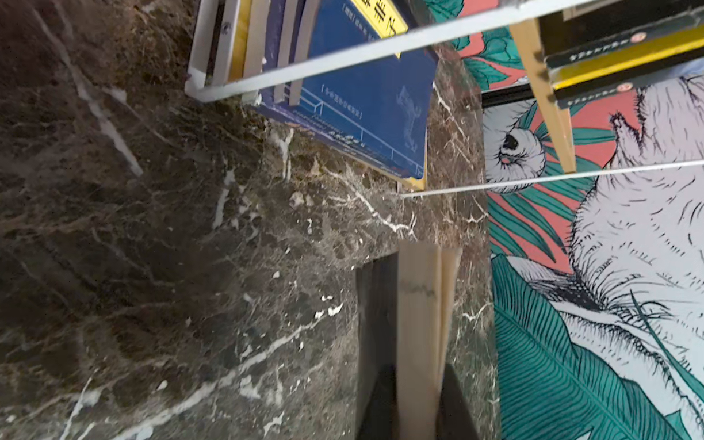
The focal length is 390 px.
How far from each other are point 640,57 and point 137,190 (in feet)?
0.894

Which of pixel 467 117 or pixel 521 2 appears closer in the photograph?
pixel 521 2

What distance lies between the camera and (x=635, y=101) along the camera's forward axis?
0.751 metres

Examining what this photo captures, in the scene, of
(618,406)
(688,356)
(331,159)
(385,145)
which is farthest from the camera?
(618,406)

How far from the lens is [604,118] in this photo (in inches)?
30.89

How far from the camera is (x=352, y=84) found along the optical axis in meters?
0.284

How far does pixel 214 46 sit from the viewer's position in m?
0.273

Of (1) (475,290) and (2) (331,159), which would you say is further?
(1) (475,290)

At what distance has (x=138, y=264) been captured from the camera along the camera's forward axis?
9.23 inches

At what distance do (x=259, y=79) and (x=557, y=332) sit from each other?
811 mm

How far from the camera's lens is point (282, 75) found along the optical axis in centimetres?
21.6

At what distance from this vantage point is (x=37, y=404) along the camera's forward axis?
0.662 feet

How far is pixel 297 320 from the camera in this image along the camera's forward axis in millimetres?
330

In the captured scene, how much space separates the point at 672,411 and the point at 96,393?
0.876 meters

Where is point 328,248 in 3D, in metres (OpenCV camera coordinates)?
(-0.018, 0.021, 0.366)

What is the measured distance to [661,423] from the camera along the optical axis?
26.87 inches

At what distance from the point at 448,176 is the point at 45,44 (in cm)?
54.4

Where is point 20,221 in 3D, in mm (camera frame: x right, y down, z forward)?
(-140, -2, 195)

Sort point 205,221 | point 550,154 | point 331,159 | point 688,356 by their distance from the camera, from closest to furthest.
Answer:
1. point 205,221
2. point 331,159
3. point 688,356
4. point 550,154

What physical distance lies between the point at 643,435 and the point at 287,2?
35.25 inches

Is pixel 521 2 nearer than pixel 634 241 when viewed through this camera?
Yes

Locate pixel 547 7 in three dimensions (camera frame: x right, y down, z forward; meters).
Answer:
(0.080, -0.081, 0.138)

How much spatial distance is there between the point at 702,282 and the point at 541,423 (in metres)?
0.410
